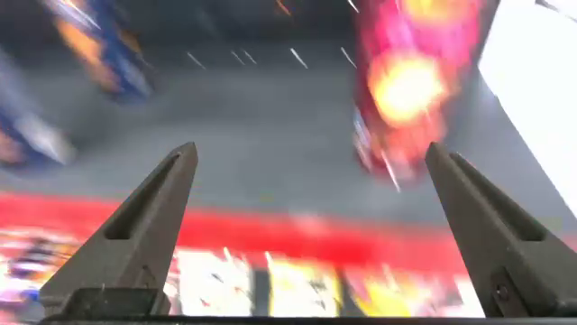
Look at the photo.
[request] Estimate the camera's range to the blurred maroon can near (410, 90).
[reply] I'd say 21.7 centimeters.
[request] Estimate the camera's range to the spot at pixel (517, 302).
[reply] I'd say 7.3 centimeters.
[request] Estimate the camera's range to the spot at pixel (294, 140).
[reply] I'd say 31.9 centimeters.
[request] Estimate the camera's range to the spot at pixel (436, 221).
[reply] I'd say 23.5 centimeters.
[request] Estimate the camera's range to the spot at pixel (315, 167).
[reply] I'd say 28.9 centimeters.
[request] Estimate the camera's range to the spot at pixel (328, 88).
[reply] I'd say 38.0 centimeters.
